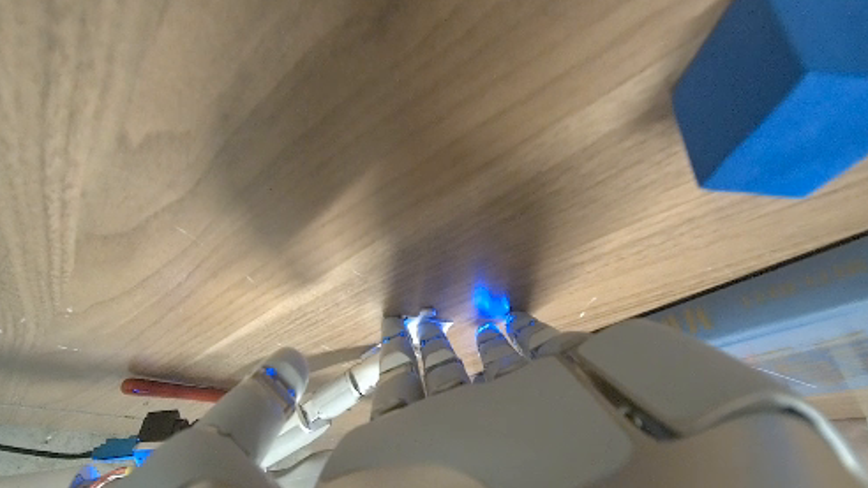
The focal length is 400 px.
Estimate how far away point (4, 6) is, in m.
0.070
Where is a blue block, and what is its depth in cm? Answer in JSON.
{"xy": [812, 76], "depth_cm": 5.2}
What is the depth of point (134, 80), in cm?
8.1
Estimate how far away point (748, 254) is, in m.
0.132
